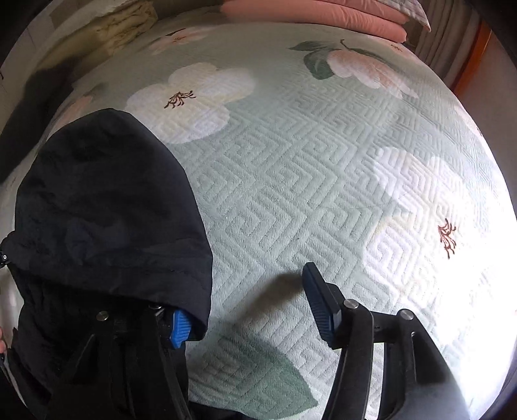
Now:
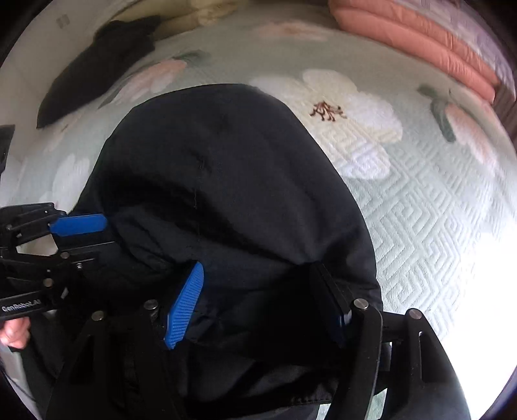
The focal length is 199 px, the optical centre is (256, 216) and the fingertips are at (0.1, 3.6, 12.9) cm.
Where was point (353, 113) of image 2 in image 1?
[203, 91]
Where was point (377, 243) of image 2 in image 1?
[207, 185]
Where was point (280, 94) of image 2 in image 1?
[145, 100]
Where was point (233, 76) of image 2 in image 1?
[119, 98]
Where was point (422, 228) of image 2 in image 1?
[267, 159]
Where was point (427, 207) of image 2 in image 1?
[274, 139]
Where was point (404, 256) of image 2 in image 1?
[242, 189]
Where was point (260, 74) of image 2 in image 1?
[138, 88]
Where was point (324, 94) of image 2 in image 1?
[181, 86]
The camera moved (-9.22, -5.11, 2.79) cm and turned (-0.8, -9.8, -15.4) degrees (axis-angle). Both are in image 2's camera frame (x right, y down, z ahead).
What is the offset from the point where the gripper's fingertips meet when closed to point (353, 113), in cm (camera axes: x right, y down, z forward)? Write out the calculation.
In image 1: (203, 91)
Lens distortion: too large to triangulate
Depth ~ 17.5 cm
Right of the camera ~ 10.4 cm
Down from the camera ~ -11.0 cm
Offset = (right, down, depth) - fingertips = (10.4, -11.0, 17.5) - (0.1, 3.6, 12.9) = (10.3, -14.6, 4.6) cm
Is that point where the fingertips would close? no
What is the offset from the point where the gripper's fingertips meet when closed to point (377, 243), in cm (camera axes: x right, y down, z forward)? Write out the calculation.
In image 1: (207, 185)
Lens distortion: too large to triangulate
Depth ~ 12.5 cm
Right of the camera ~ 8.8 cm
Down from the camera ~ 2.0 cm
Offset = (right, down, depth) - fingertips = (8.8, 2.0, 12.5) - (0.1, 3.6, 12.9) = (8.7, -1.6, -0.4) cm
Is that point where the fingertips would close? no
